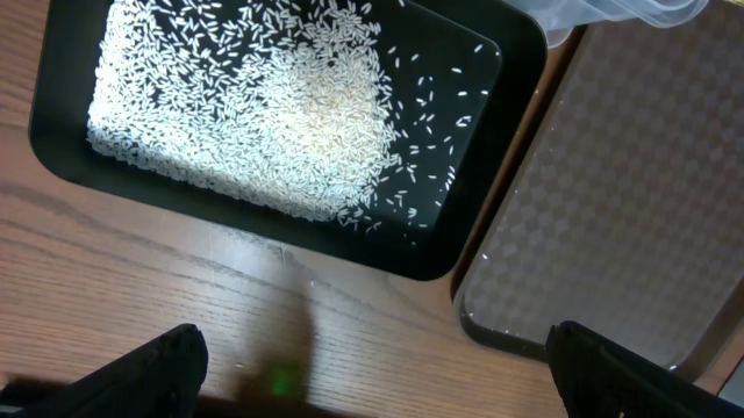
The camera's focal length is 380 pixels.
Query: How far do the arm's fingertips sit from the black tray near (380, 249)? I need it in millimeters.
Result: 203 millimeters.
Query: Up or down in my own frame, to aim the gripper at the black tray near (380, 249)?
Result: Down.
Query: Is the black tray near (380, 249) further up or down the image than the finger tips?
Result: Up.
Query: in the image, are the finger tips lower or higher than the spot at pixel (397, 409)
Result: Higher.
